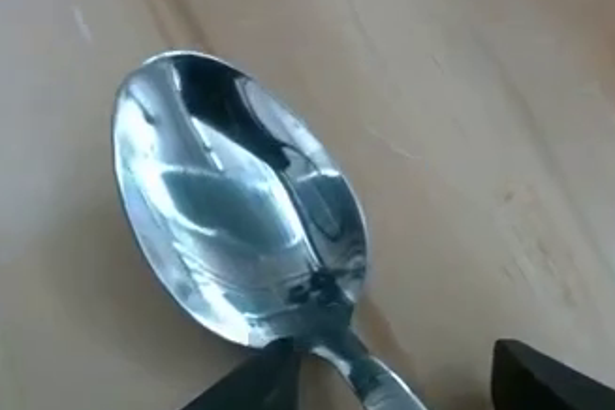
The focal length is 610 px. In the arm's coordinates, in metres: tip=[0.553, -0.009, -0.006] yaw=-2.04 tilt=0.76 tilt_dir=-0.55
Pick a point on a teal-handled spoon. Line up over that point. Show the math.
Teal-handled spoon: at (237, 198)
Spot straight below the gripper: (408, 371)
Offset right in the image ≈ -0.030 m
Offset up in the image ≈ 0.023 m
Image right, in the arm's axes = (cos(yaw), sin(yaw)) = (cos(-2.04), sin(-2.04)) = (-0.452, -0.892)
Image up, in the arm's axes = (-sin(yaw), cos(yaw)) = (0.892, -0.452)
Move = offset right * image right + offset up * image up = -0.030 * (-0.452, -0.892) + 0.023 * (0.892, -0.452) = (0.034, 0.016) m
New position = tip + move = (0.553, -0.009) + (0.034, 0.016) = (0.587, 0.007) m
Distance to move = sqrt(0.034^2 + 0.016^2) = 0.038 m
Lined up before moving (within 0.02 m)? 0.038 >= 0.02, so no
